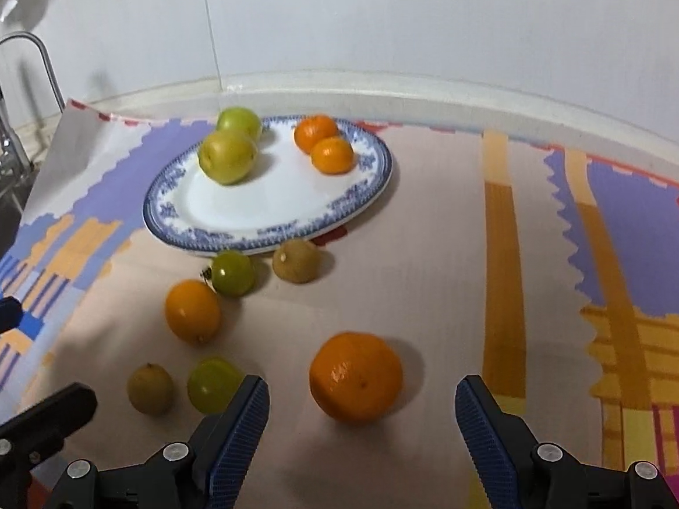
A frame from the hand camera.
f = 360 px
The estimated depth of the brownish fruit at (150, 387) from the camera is 14.9 centimeters.
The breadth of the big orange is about 4.0 centimeters.
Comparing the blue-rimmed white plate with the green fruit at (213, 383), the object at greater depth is the blue-rimmed white plate.
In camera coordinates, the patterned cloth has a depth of 23.9 centimeters.
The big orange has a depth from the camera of 14.1 centimeters.
